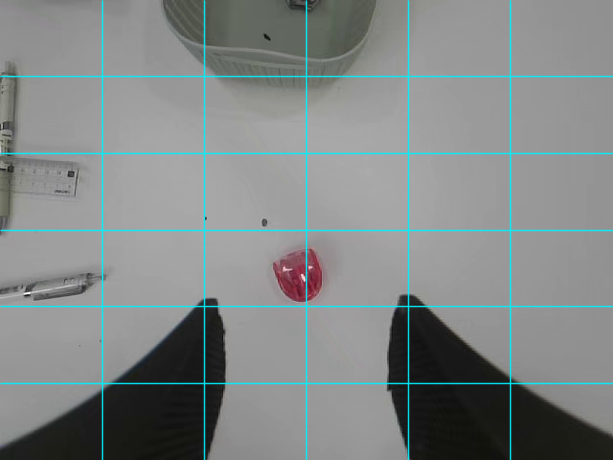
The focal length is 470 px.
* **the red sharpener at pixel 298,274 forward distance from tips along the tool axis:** 0.226 m.
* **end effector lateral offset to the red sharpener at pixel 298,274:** Left by 0.001 m.
